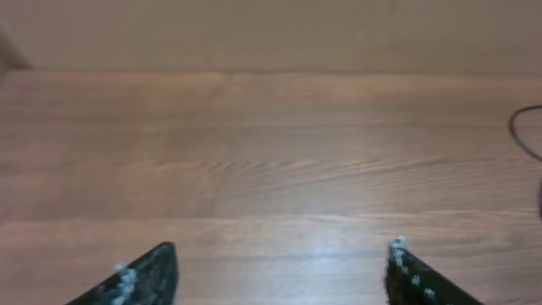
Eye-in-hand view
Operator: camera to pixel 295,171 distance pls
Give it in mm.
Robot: 649 millimetres
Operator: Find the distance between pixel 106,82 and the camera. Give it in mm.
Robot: 761 millimetres
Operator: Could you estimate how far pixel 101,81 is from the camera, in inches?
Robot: 30.0 inches
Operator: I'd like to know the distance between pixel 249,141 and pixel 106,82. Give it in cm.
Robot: 37.8 centimetres
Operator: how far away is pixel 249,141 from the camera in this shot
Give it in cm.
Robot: 68.4 centimetres
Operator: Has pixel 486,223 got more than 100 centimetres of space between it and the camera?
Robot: no
